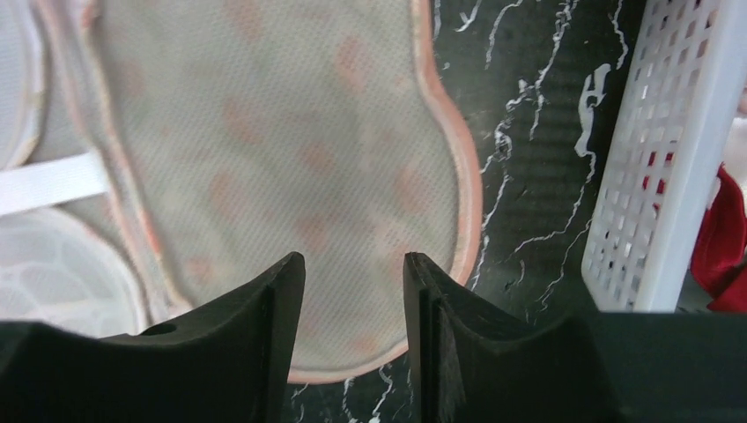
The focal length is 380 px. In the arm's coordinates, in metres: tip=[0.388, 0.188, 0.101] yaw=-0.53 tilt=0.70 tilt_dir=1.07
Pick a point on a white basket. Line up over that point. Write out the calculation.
White basket: pixel (688, 66)
Spot straight below the gripper: (360, 219)
Gap right in the picture: about 0.131 m
Gap up in the picture: about 0.075 m
Picture right, in the arm's axes = (cos(yaw), sin(yaw)) = (cos(-0.53), sin(-0.53)) = (0.863, -0.506)
Picture up, in the arm's axes = (-sin(yaw), cos(yaw)) = (0.506, 0.863)
Move = gap right * picture right + gap up * picture up = 0.131 * (0.863, -0.506) + 0.075 * (0.506, 0.863) = (0.151, -0.002) m
Target = tip + move = (0.388, 0.188) + (0.151, -0.002) = (0.539, 0.186) m
Length of the move = sqrt(0.151^2 + (-0.002)^2) = 0.151 m
Lined up already (within 0.02 m)? 0.151 >= 0.02, so no
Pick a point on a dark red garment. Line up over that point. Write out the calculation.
Dark red garment: pixel (720, 273)
Spot straight below the gripper: (360, 219)
Gap right in the picture: about 0.176 m
Gap up in the picture: about -0.016 m
Picture right, in the arm's axes = (cos(yaw), sin(yaw)) = (cos(-0.53), sin(-0.53)) = (0.863, -0.506)
Picture up, in the arm's axes = (-sin(yaw), cos(yaw)) = (0.506, 0.863)
Move = gap right * picture right + gap up * picture up = 0.176 * (0.863, -0.506) + (-0.016) * (0.506, 0.863) = (0.144, -0.103) m
Target = tip + move = (0.388, 0.188) + (0.144, -0.103) = (0.532, 0.085) m
Length of the move = sqrt(0.144^2 + (-0.103)^2) = 0.177 m
Lined up already (within 0.02 m)? 0.177 >= 0.02, so no
